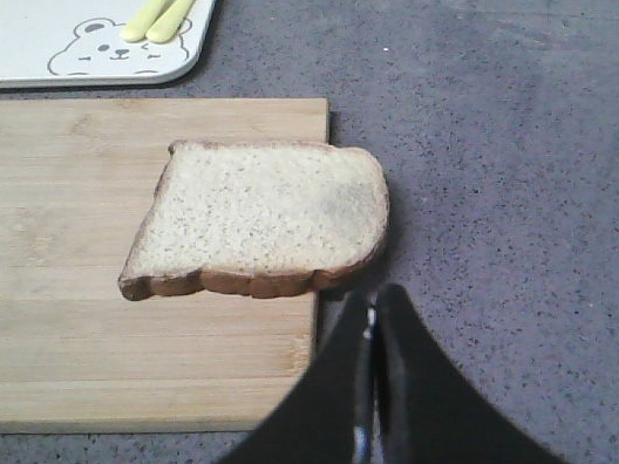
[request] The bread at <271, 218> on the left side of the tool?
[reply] yes
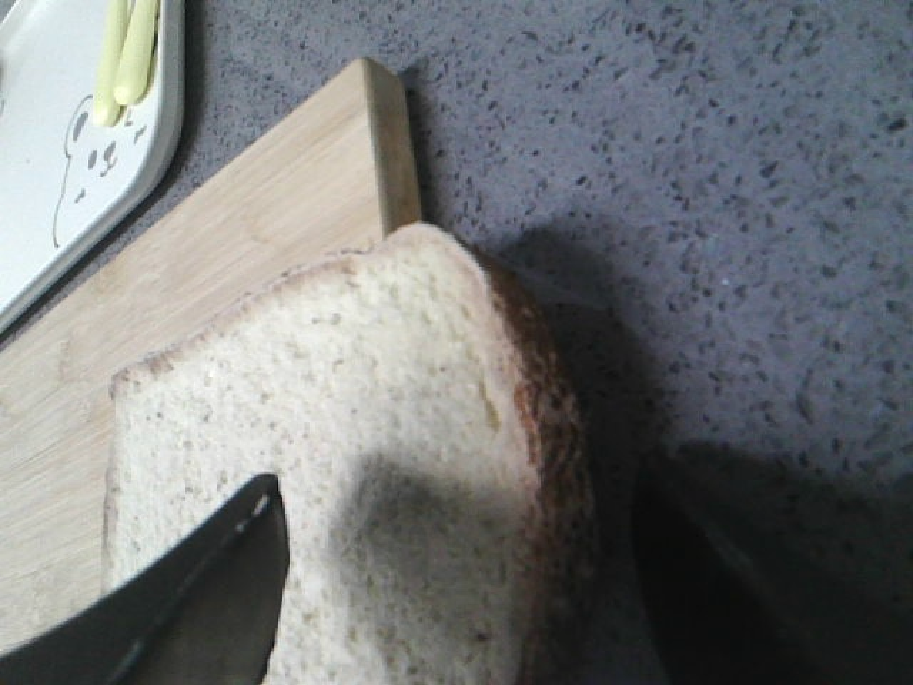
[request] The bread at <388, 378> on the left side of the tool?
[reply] yes
